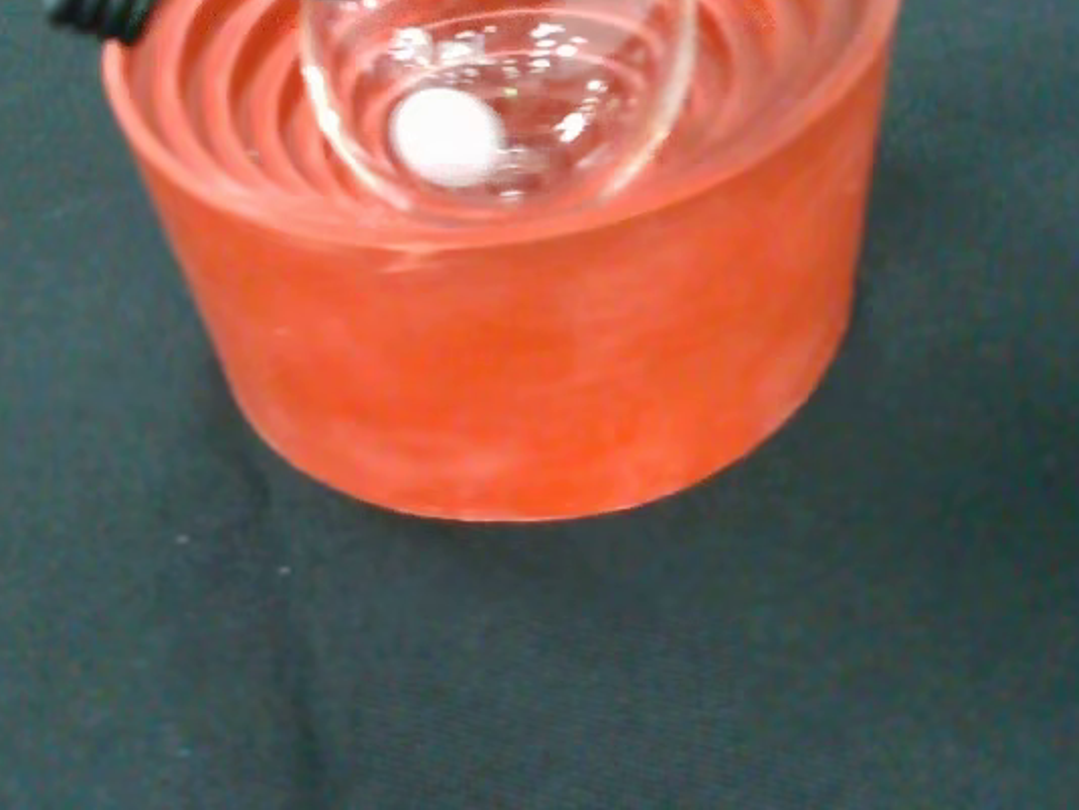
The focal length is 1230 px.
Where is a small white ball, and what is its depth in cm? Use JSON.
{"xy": [447, 134], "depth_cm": 14.5}
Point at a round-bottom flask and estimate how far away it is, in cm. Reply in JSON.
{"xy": [514, 77], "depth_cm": 14.6}
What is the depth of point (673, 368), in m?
0.139
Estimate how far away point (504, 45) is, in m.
0.146
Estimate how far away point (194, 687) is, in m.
0.145
